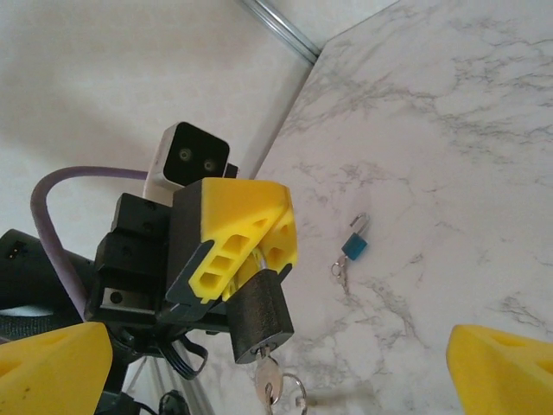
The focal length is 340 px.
Operator: To push the small blue padlock seen at (x=354, y=246) away from the key seen at (x=267, y=377), which side of the small blue padlock seen at (x=354, y=246) does my hand go on, left or right, from the camera's view?
Robot: left
Operator: In standard pixel coordinates, does the small blue padlock seen at (x=354, y=246) have a larger x-coordinate than the key seen at (x=267, y=377)?
Robot: yes
Operator: If a gradient fades the image to black at its top edge, which of the key seen at (x=267, y=377) or the small blue padlock seen at (x=354, y=246) would be dimmed more?
Robot: the small blue padlock
Operator: Considering only the small blue padlock seen at (x=354, y=246) and the key seen at (x=267, y=377), is the small blue padlock seen at (x=354, y=246) in the background or the foreground?
Robot: the background
